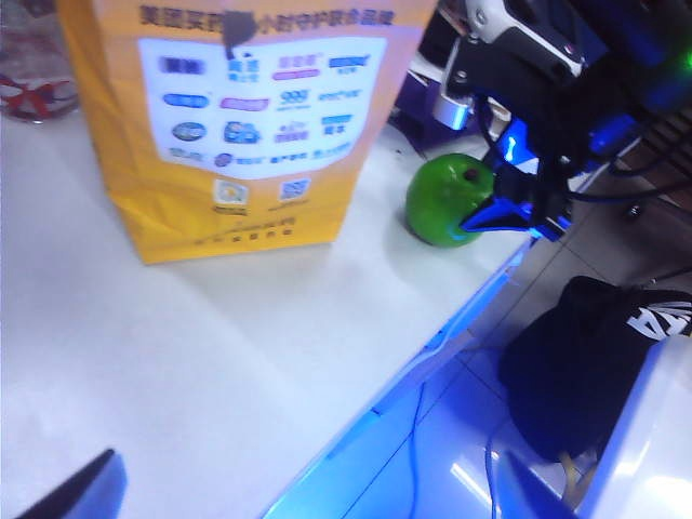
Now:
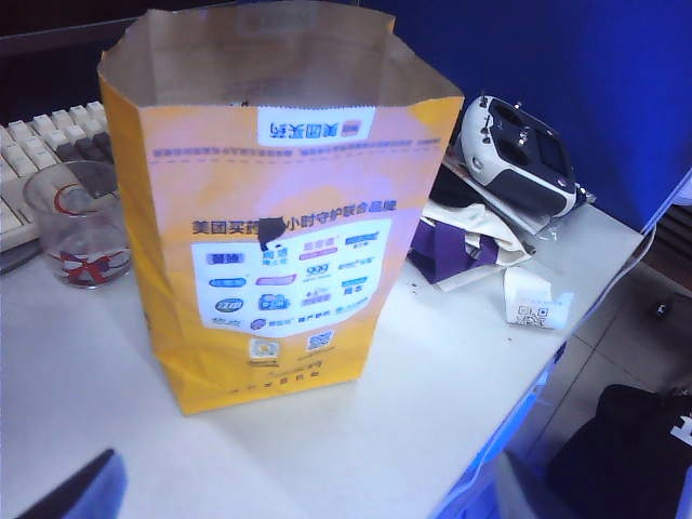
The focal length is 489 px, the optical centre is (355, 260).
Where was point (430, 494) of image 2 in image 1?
[399, 354]
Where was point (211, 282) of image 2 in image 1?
[166, 98]
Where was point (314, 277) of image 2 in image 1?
[290, 106]
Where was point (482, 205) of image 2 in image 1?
hidden
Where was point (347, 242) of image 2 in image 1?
[331, 64]
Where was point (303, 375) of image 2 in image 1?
[274, 232]
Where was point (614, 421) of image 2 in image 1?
[574, 310]
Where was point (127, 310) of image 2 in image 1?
[77, 150]
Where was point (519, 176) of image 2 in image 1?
[525, 36]
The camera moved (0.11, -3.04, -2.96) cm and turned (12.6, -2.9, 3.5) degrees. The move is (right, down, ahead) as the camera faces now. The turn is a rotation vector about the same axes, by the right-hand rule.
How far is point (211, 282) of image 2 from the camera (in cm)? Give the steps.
In image 1: (166, 98)
Lens distortion: small
Corrected for the turn = (166, 98) rotated by (-12.6, 2.9, -3.5) degrees = (196, 223)
Disparity in y = 223 - 282 = -59 px
Pixels from centre = 223 - 260 = -37 px
Depth = (focal length × move down - pixels from centre × move ahead) / disparity = (489 × (-3.04) - (-37) × (-2.96)) / (-59) = (-1486.56 - 109.52) / (-59) = -1596.08 / (-59) = 27.1 cm
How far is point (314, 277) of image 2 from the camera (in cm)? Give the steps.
In image 1: (290, 106)
Lens distortion: small
Corrected for the turn = (290, 106) rotated by (-12.6, 2.9, -3.5) degrees = (312, 222)
Disparity in y = 222 - 277 = -55 px
Pixels from centre = 222 - 260 = -38 px
Depth = (focal length × move down - pixels from centre × move ahead) / disparity = (489 × (-3.04) - (-38) × (-2.96)) / (-55) = (-1486.56 - 112.48) / (-55) = -1599.04 / (-55) = 29.1 cm
